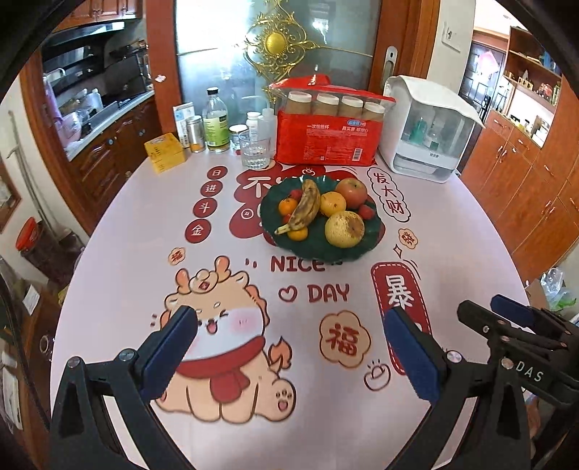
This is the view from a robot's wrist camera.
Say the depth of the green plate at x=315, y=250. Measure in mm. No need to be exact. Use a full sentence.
Relative to the camera, the green plate at x=315, y=250 sits at a depth of 394mm.

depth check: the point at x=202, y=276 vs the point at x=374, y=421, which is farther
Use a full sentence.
Between the point at x=202, y=276 and the point at x=374, y=421, the greater distance from the camera belongs to the point at x=202, y=276.

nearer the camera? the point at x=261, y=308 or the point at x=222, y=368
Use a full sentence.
Of the point at x=261, y=308 and the point at x=222, y=368, the one in front from the camera's view is the point at x=222, y=368.

